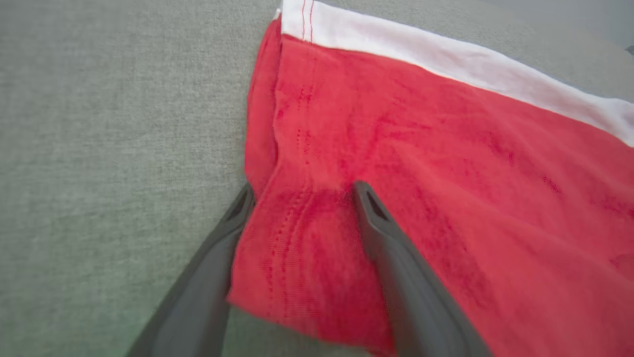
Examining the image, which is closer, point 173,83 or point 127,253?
point 127,253

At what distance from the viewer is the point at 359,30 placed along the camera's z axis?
0.446 ft

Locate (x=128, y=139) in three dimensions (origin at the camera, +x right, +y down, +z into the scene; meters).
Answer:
(-0.077, -0.013, 0.097)

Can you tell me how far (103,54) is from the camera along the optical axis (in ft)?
0.365

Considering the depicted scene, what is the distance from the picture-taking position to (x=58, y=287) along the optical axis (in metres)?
0.074

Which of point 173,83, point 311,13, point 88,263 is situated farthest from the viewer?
point 311,13

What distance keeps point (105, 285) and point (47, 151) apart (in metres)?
0.058

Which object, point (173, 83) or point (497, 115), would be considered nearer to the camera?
point (173, 83)

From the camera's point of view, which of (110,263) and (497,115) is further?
(497,115)

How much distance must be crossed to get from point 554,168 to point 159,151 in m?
0.200

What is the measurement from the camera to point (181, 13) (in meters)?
0.134

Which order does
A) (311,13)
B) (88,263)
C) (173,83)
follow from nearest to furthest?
(88,263) → (173,83) → (311,13)

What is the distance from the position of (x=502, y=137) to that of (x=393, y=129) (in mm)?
64

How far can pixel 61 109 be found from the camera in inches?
3.77

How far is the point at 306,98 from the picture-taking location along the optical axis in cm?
11.4

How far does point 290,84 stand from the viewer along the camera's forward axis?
4.54 inches

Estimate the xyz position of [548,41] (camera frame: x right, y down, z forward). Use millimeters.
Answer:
(245, -137, 240)

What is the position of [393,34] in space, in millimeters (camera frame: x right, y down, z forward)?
(45, -80, 140)

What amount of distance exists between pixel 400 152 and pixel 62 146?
0.464 feet

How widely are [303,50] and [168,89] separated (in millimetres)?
68

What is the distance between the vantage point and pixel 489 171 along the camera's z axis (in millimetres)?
122

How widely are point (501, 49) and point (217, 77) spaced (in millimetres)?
230

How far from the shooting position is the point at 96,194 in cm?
8.7
